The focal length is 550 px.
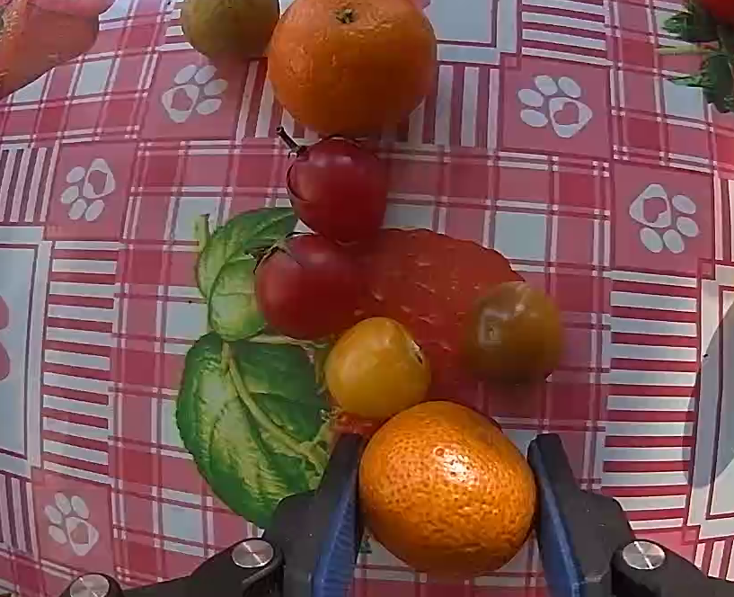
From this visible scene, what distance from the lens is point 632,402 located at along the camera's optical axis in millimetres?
123

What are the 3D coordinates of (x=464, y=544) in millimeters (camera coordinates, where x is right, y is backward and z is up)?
(16, -91, -44)

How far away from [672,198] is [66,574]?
202mm

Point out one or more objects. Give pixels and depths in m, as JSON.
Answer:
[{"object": "strawberry-print tablecloth", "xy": [624, 160], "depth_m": 0.129}, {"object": "small orange mandarin", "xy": [449, 488], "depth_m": 0.093}, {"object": "larger mandarin", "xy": [351, 55], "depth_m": 0.108}, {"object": "yellow cherry tomato", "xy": [376, 367], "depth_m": 0.113}]

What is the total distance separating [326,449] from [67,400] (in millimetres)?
76

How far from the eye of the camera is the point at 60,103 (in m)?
0.149

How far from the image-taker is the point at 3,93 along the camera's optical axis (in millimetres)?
152

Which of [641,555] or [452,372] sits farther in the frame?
[452,372]

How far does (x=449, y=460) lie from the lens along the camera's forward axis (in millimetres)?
95

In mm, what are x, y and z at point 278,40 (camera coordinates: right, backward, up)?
(-21, -114, 57)

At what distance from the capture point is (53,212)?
0.145m

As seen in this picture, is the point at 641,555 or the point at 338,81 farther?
the point at 338,81

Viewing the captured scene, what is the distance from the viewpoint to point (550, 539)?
0.276 ft

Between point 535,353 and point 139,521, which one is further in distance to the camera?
point 139,521

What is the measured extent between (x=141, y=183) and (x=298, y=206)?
0.053 meters

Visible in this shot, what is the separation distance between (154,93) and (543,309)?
122 millimetres

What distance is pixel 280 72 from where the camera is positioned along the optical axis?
11.5cm

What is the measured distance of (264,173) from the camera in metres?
0.139
